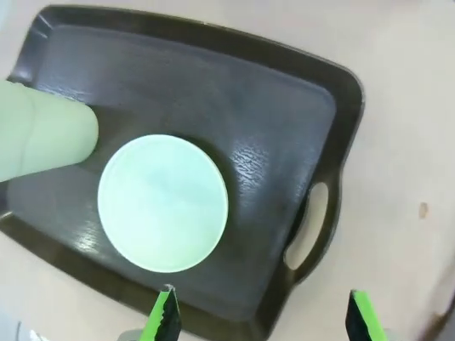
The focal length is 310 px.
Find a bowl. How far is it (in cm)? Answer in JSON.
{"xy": [163, 202], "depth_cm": 24.5}
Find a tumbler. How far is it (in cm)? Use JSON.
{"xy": [34, 141], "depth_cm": 18.2}
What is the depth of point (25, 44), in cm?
25.8
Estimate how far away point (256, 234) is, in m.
0.29
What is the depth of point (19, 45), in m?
0.28
